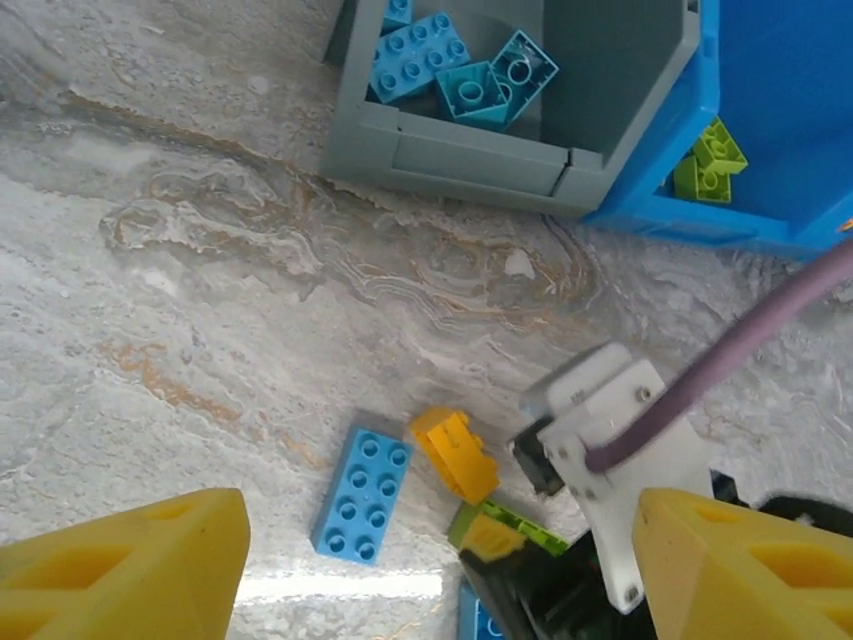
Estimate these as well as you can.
Pick right or left: which way should the green brick located at (717, 152) move to be centred horizontally in this photo?
A: right
B: left
=> B
Which side of the image would the blue brick located at (356, 510) move toward on its way to the grey bin located at (620, 52), the left or the right?
A: left
B: right
=> B
in the photo, does the grey bin located at (620, 52) have to go down or up to get to the green brick located at (717, 152)?
A: down
B: up
=> A
Does the blue brick located at (356, 510) measure over 20 millimeters across?
A: Yes
B: No
=> A
Down or up in the picture: which way must the blue brick located at (356, 510) go to end up at the green brick located at (717, 152)?
A: down
B: up
=> B
